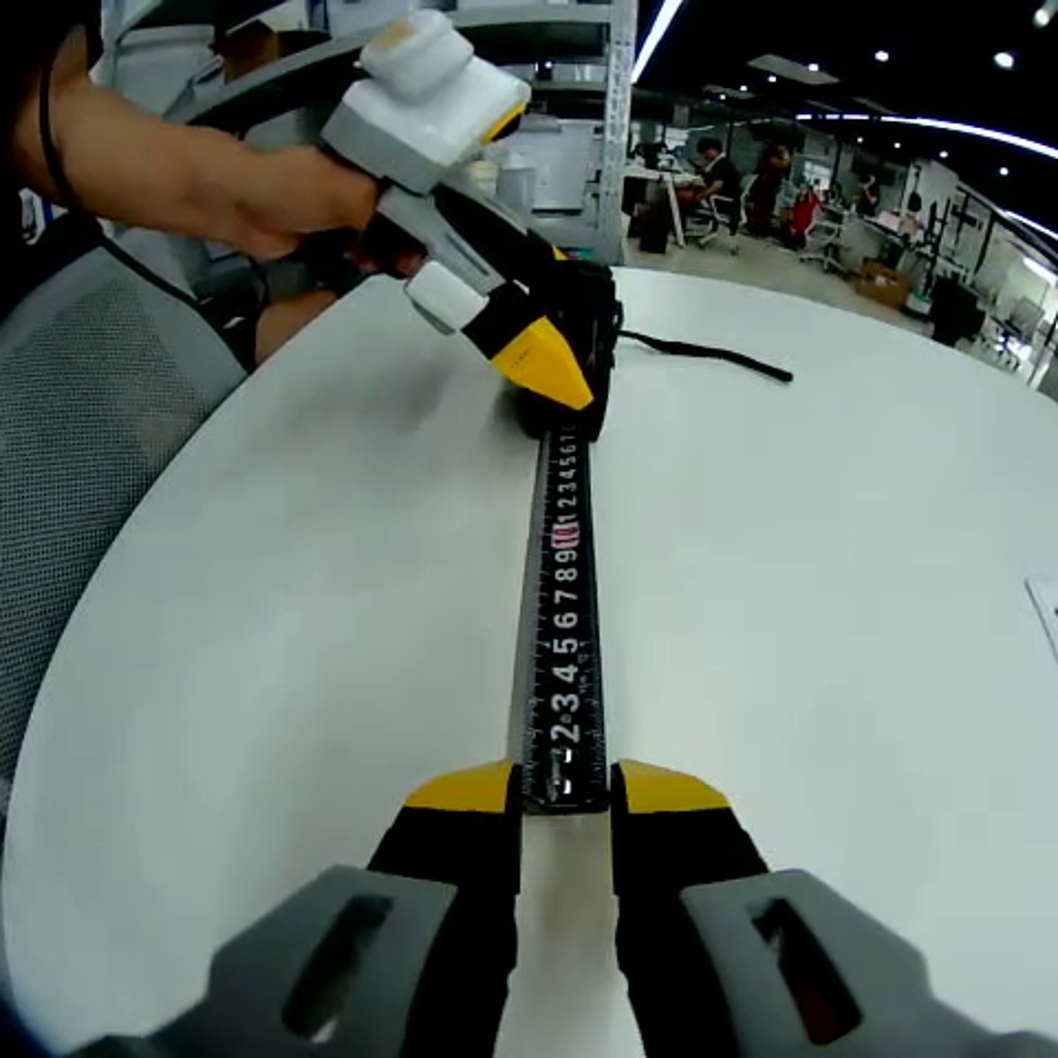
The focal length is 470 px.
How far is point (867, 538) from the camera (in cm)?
20.4
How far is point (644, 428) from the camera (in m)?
0.252
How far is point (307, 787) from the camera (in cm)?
12.0
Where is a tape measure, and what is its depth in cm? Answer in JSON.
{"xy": [560, 754], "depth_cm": 12.0}
